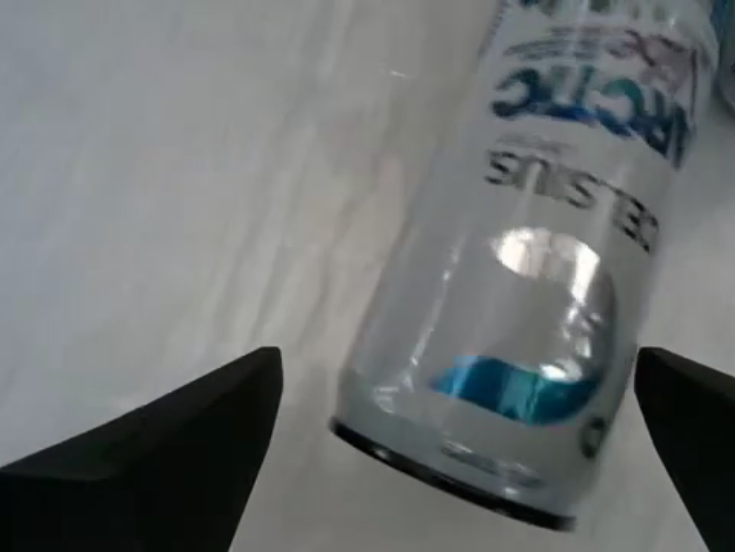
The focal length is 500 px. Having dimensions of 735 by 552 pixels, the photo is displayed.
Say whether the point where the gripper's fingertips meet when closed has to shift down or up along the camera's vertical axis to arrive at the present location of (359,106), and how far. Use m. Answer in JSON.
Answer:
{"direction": "up", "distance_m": 0.073}

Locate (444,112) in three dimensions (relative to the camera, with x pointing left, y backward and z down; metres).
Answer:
(-0.025, -0.155, -0.051)

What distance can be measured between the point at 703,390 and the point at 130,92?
6.87 inches

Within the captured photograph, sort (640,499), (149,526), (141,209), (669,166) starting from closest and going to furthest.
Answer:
(149,526) → (669,166) → (640,499) → (141,209)

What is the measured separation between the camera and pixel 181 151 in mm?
157

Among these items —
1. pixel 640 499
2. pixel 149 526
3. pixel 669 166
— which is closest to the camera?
pixel 149 526

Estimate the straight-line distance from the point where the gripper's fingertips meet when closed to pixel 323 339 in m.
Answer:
0.045

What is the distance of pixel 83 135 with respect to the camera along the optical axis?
6.32 inches

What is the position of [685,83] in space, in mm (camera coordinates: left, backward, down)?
(-62, -91, -37)

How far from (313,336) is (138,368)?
49 millimetres

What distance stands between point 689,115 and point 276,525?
13.5 cm

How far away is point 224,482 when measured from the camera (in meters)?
0.084

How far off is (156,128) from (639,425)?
0.167 m

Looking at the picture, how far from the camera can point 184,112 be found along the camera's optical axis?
16.0 cm

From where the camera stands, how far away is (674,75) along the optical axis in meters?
0.090

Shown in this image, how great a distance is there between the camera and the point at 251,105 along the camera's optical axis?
0.524 ft

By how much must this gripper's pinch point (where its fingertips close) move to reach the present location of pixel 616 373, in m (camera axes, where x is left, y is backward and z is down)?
(-0.024, 0.025, -0.003)

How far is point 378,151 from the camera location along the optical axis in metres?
0.153

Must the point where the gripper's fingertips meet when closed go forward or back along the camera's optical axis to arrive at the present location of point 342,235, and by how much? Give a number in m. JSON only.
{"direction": "forward", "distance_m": 0.040}

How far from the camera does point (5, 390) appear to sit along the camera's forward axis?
0.143 metres

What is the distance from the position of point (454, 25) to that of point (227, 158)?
8.6 cm

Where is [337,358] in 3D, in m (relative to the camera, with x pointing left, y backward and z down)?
(0.008, -0.139, 0.023)

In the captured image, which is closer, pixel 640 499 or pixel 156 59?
pixel 640 499

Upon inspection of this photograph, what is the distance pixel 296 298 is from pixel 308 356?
17 millimetres

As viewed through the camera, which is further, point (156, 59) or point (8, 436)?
point (156, 59)

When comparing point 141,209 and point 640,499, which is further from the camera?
point 141,209

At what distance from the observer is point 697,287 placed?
0.137m
